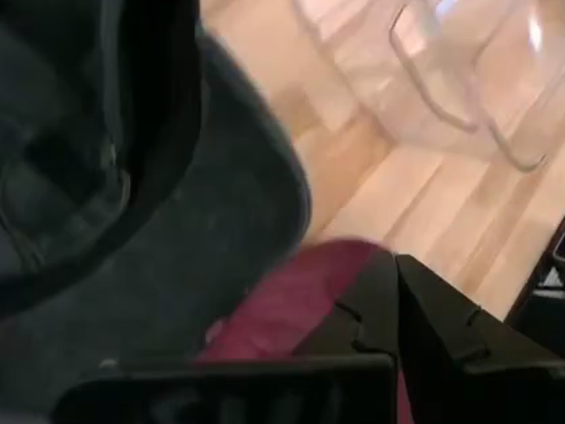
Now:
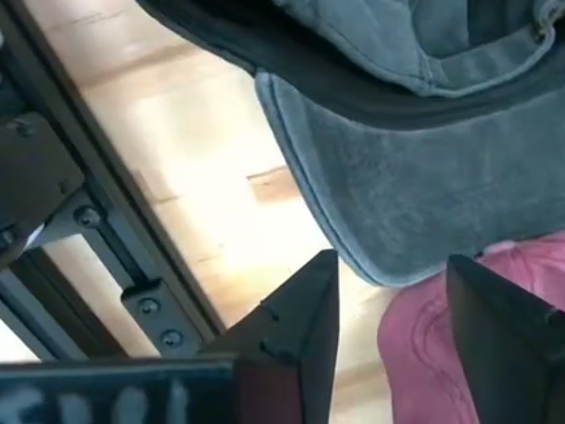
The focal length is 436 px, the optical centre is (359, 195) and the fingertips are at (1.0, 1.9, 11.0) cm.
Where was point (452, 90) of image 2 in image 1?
[69, 249]
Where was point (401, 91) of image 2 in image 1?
[9, 282]
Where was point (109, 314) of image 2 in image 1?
out of view
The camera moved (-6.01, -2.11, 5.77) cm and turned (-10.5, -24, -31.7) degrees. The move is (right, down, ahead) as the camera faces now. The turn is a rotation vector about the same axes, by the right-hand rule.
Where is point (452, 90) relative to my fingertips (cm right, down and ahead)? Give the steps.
In image 1: (69, 249)
Lens distortion: small
Without the rotation = (69, 249) rotated by (10.5, 24, 31.7) degrees = (307, 76)
Parallax in x = 307 − 452 = -145 px
Pixels from centre = 307 − 359 = -52 px
Depth = (focal length × move right − pixels from centre × move ahead) ÷ parallax = (436 × (-6.01) − (-52) × 5.77) ÷ (-145) = (-2620.36 − (-300.04)) ÷ (-145) = -2320.32 ÷ (-145) = 16.0 cm
Right of the camera = (x − centre x) × depth ÷ focal length = (452 − 359) × 16.0 ÷ 436 = 3.4 cm
Down from the camera = (y − centre y) × depth ÷ focal length = (90 − 195) × 16.0 ÷ 436 = -3.9 cm
Offset = (right, down, depth) − fingertips = (3.4, -3.9, 16.0) − (1.0, 1.9, 11.0) = (2.4, -5.8, 5.0) cm
If I closed now, would that point be between the fingertips? no
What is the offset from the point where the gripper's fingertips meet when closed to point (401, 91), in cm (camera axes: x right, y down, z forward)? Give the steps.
In image 1: (9, 282)
Lens distortion: small
Without the rotation = (9, 282) rotated by (10.5, 24, 31.7) degrees = (260, 79)
Parallax in x = 260 − 401 = -141 px
Pixels from centre = 260 − 359 = -99 px
Depth = (focal length × move right − pixels from centre × move ahead) ÷ parallax = (436 × (-6.01) − (-99) × 5.77) ÷ (-141) = (-2620.36 − (-571.23)) ÷ (-141) = -2049.13 ÷ (-141) = 14.5 cm
Right of the camera = (x − centre x) × depth ÷ focal length = (401 − 359) × 14.5 ÷ 436 = 1.4 cm
Down from the camera = (y − centre y) × depth ÷ focal length = (91 − 195) × 14.5 ÷ 436 = -3.5 cm
Offset = (right, down, depth) − fingertips = (1.4, -3.5, 14.5) − (1.0, 1.9, 11.0) = (0.4, -5.4, 3.5) cm
If I closed now, would that point be between the fingertips? no
